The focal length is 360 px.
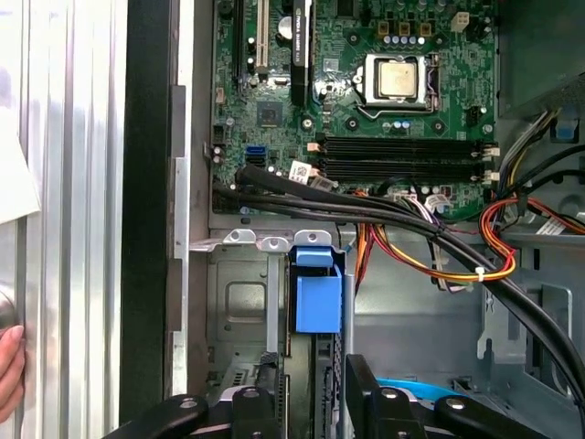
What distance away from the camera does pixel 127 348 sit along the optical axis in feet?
0.496

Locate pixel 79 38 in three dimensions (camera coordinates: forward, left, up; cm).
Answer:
(32.4, 19.3, 16.8)

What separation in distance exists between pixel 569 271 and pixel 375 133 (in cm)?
17.4

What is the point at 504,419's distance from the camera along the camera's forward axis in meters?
0.096

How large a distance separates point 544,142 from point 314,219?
239 mm

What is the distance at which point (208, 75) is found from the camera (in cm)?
30.3

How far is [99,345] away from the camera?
0.324m

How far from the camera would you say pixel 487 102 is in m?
0.318

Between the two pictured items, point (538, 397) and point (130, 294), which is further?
point (538, 397)

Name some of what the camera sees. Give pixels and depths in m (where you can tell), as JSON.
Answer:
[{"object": "disk", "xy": [318, 302], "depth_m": 0.169}, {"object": "black cables", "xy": [366, 206]}, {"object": "drive cage", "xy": [236, 305], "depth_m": 0.324}, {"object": "motherboard", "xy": [366, 65], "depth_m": 0.311}]

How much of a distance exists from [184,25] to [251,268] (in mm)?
208

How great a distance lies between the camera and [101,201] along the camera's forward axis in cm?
32.5

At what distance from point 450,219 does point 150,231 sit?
25.3 centimetres

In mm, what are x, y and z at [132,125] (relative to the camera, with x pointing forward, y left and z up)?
(152, 68, 42)

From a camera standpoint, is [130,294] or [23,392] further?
[23,392]

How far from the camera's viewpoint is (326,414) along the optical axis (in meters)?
0.175

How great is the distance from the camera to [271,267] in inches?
6.88

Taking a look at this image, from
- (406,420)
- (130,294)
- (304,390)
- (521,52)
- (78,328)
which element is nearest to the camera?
(406,420)
